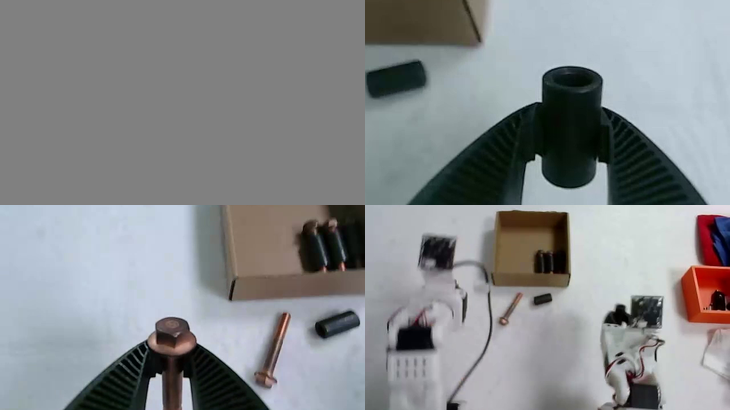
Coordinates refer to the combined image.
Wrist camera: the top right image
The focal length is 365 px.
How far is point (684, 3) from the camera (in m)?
0.279
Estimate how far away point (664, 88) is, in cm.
24.3
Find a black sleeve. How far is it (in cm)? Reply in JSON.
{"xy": [571, 110], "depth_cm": 12.1}
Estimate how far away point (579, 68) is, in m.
0.137
